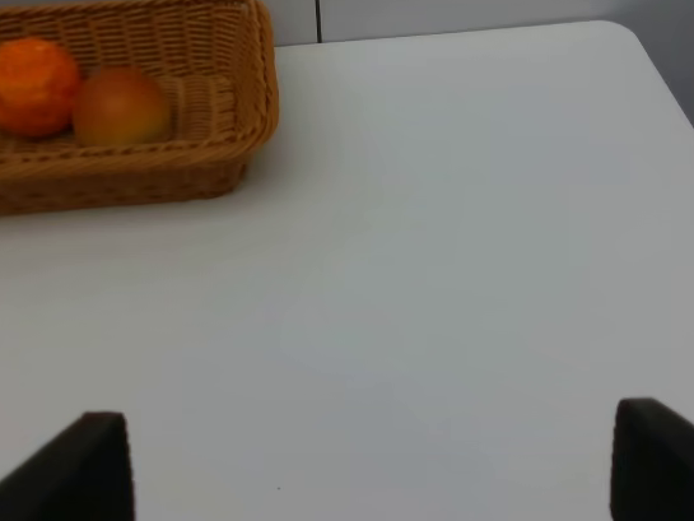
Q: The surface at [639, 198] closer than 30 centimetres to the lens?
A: nope
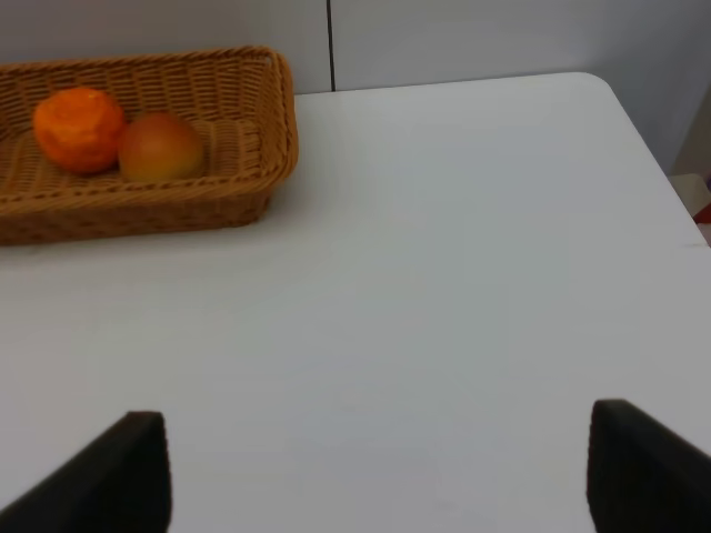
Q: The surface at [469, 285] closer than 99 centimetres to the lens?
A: yep
